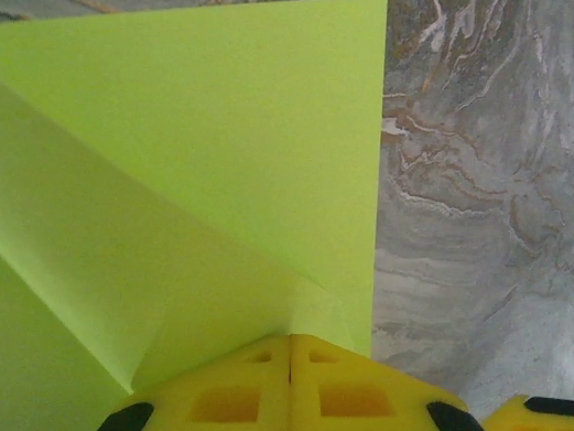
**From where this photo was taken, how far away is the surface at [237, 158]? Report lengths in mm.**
I'd say 70 millimeters.

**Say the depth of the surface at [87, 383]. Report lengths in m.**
The depth is 0.067 meters.

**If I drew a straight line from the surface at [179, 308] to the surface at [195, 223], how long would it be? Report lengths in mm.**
Estimated: 15 millimeters.

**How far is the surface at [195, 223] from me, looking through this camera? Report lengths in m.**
Around 0.069 meters.

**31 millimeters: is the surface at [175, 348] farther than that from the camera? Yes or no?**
yes

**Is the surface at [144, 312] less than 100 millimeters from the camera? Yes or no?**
yes

